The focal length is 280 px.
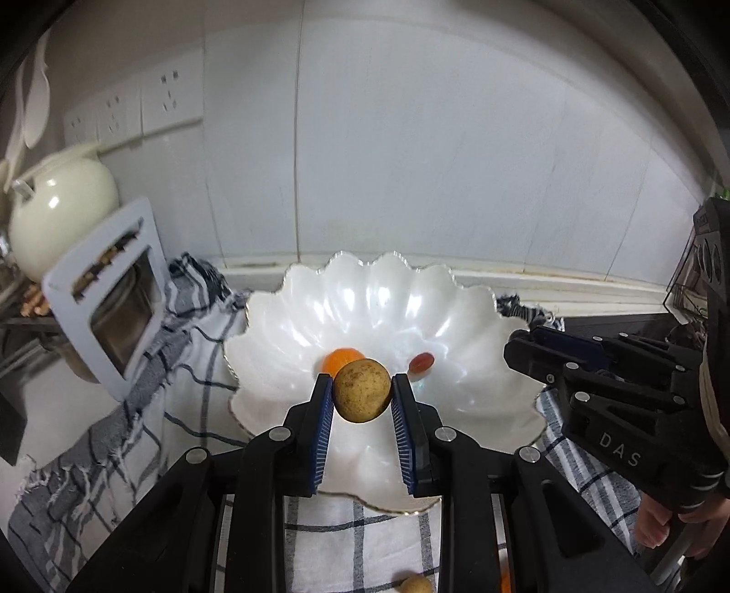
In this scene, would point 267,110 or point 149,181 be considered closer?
point 267,110

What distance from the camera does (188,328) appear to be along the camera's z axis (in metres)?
0.283

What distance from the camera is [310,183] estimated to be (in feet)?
0.952

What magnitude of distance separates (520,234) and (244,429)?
40.6 centimetres

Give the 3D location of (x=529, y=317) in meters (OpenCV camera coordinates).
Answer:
(0.212, 0.010, 0.310)

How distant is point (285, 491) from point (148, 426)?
232mm

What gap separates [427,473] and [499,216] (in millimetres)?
358

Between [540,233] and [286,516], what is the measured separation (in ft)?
1.523

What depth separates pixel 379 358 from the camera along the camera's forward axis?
293 millimetres

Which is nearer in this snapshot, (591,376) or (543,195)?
(591,376)

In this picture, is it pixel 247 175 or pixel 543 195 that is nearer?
pixel 247 175

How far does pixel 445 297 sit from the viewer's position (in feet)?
1.075

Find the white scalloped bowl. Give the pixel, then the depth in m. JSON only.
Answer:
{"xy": [456, 297], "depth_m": 0.320}

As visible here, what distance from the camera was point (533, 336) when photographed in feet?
0.496

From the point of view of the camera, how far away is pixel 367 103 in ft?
0.772

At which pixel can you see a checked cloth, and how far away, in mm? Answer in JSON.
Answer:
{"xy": [192, 388], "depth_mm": 240}

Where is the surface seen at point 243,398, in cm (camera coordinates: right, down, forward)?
(-8.5, 6.4, 18.3)

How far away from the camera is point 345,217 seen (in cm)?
32.2

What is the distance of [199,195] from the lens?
0.911 ft

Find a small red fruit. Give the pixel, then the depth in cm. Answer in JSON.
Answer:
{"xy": [421, 363], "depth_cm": 27.4}
